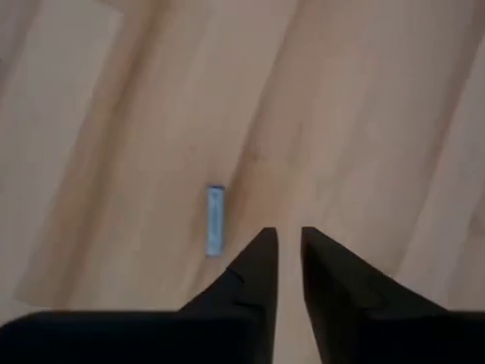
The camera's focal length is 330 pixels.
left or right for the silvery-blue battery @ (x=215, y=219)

left

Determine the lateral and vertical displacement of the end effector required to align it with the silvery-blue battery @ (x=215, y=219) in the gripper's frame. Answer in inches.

left by 1.4 and down by 1.3

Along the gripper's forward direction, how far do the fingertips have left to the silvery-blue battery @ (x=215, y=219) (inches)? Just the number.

3.3

